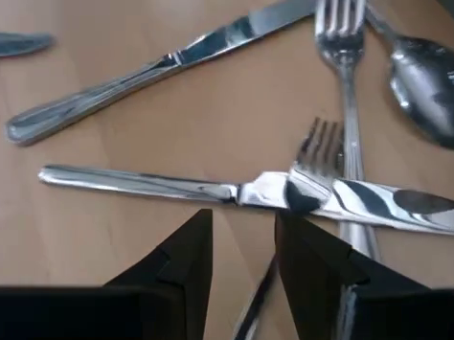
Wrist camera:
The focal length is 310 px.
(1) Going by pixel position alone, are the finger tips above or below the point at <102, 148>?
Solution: In the picture, the finger tips are below the point at <102, 148>.
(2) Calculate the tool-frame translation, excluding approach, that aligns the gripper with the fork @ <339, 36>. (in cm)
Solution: The alignment correction needed for the fork @ <339, 36> in the end effector's frame is 5.9 cm to the right and 6.5 cm up.
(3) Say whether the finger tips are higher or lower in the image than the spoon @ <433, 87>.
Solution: In the image, the finger tips appear lower than the spoon @ <433, 87>.
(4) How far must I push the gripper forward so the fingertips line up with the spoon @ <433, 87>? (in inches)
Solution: Approx. 2.6 in.
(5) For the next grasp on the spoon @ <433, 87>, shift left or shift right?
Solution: Right.
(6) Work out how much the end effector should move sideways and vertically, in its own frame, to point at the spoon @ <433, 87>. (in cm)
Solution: The gripper should go 9.9 cm to the right and 4.0 cm up.
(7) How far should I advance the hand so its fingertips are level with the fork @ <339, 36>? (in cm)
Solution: Looks like 9.7 cm.
